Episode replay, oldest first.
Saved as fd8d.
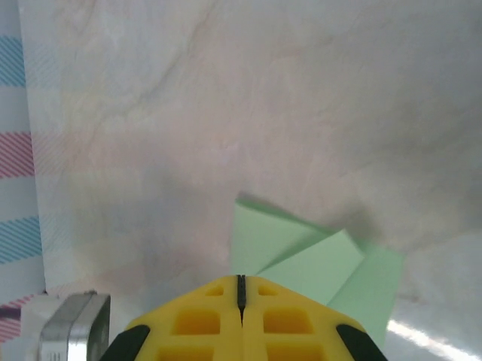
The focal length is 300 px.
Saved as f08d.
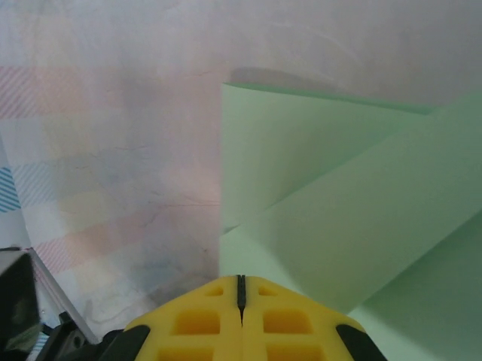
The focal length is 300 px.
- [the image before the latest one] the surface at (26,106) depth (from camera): 56 centimeters
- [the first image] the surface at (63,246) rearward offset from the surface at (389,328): 34 centimeters
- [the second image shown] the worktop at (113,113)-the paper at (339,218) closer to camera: The paper
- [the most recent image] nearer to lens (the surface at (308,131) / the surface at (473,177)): The surface at (473,177)
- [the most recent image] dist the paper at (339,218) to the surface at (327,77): 4 centimeters
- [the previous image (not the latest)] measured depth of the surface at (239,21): 16 centimeters
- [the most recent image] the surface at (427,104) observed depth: 7 centimeters
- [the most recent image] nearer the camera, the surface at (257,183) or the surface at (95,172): The surface at (257,183)
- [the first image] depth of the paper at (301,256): 16 centimeters
